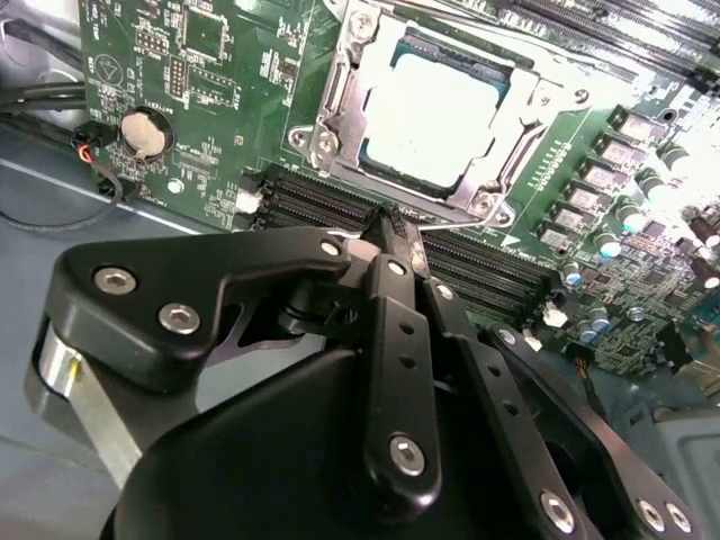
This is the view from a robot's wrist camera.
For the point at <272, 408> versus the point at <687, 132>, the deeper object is the point at <687, 132>.
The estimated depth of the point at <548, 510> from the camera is 3 inches.
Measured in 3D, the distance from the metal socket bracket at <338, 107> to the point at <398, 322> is 4 inches.
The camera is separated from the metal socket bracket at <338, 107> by 7 inches.
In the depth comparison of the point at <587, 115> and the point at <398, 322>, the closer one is the point at <398, 322>.
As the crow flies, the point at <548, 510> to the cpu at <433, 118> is 5 inches.
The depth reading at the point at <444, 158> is 7 inches.
